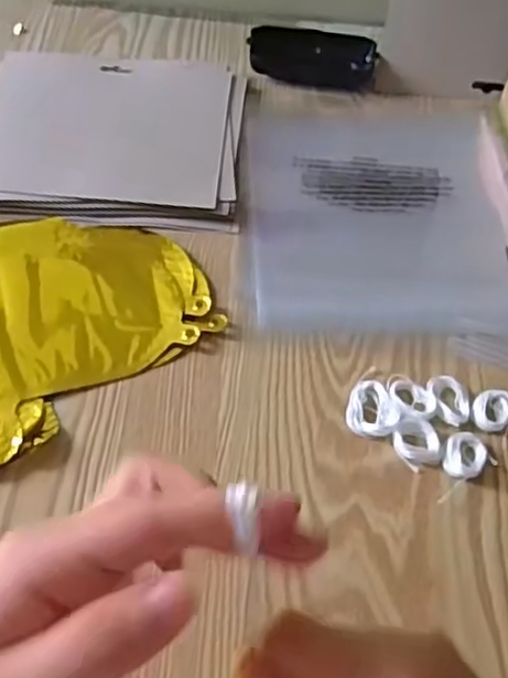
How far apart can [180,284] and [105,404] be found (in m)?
0.10

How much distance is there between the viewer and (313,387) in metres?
0.47

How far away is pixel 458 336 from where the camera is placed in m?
0.50

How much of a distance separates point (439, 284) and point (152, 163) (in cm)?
23.7

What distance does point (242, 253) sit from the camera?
0.53 meters

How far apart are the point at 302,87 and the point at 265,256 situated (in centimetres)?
20.7

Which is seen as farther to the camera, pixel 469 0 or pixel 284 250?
pixel 469 0

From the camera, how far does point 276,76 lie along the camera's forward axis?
2.140 feet

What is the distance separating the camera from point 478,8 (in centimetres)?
63.5

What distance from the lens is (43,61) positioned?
0.63m

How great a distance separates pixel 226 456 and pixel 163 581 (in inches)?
9.60

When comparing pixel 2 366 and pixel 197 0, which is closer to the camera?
pixel 2 366

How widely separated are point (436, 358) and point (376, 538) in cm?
13.3

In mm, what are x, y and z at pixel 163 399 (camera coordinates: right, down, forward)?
(-56, 37, 458)

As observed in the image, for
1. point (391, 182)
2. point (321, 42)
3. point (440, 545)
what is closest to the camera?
point (440, 545)

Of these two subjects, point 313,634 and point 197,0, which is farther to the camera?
point 197,0

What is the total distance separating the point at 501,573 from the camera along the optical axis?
409 millimetres

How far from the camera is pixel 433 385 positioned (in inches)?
18.34

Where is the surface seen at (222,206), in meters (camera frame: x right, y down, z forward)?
(-0.024, -0.098, 0.545)

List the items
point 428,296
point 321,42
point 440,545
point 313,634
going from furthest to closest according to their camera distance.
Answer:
1. point 321,42
2. point 428,296
3. point 440,545
4. point 313,634

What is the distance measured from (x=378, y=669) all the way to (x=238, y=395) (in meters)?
0.26

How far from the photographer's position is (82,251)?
20.44 inches

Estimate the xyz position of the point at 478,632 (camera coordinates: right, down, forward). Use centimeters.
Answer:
(11.6, 15.1, 39.1)
